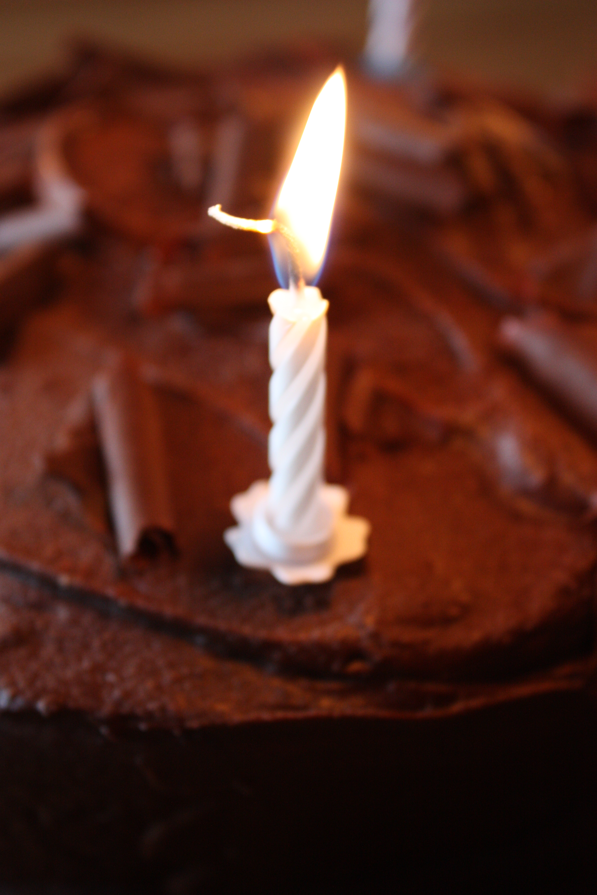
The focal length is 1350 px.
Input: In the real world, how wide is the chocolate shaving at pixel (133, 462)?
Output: 0.006m.
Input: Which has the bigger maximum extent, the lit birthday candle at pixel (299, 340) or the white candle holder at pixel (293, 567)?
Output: The lit birthday candle.
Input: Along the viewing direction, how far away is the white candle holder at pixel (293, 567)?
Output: 0.140m.
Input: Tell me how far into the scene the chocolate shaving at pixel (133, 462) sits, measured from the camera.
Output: 0.146m.
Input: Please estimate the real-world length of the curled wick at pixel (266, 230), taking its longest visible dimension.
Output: 0.010m.
